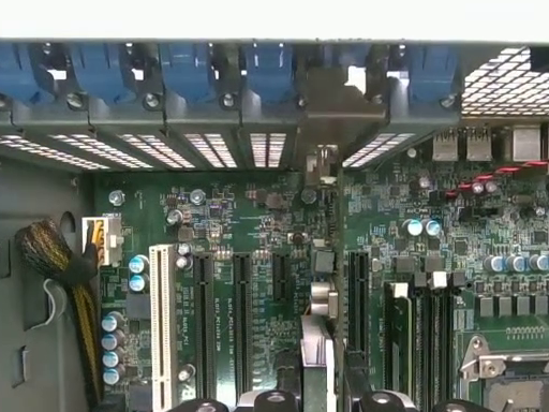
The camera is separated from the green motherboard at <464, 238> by 23 centimeters.
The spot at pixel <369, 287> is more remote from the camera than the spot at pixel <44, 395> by 4 centimeters.
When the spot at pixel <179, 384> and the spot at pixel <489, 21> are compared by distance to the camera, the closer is the spot at pixel <489, 21>.
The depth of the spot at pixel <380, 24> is 8 centimeters.
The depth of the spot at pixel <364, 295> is 22 centimeters.
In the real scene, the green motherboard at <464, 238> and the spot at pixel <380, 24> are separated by 18 centimeters, point to point.
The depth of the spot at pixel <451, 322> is 22 centimeters.
